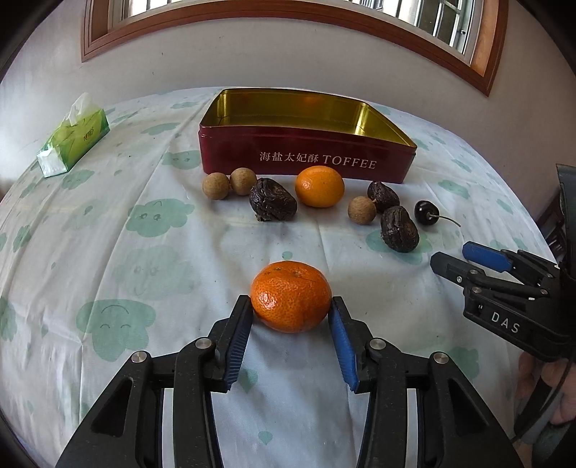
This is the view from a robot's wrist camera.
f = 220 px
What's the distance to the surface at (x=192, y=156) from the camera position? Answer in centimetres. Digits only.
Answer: 22.4
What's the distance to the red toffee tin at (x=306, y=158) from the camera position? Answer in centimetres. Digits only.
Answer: 20.2
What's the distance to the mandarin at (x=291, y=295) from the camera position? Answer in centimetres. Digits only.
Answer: 10.2
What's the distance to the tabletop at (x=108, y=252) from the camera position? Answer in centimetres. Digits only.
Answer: 13.4
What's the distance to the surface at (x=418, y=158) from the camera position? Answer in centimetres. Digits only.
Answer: 30.2
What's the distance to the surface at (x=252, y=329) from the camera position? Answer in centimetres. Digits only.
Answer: 11.9
